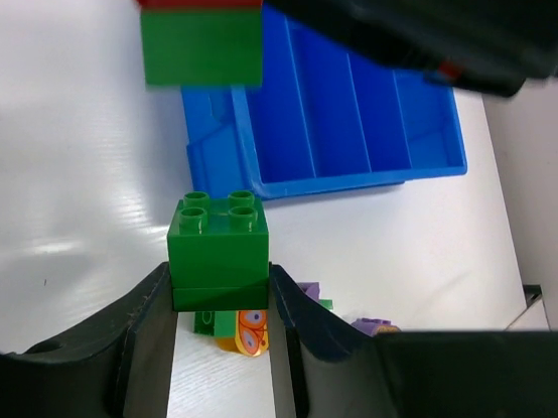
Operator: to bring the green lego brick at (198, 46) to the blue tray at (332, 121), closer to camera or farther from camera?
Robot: Farther
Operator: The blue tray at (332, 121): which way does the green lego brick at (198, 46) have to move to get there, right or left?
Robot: Right
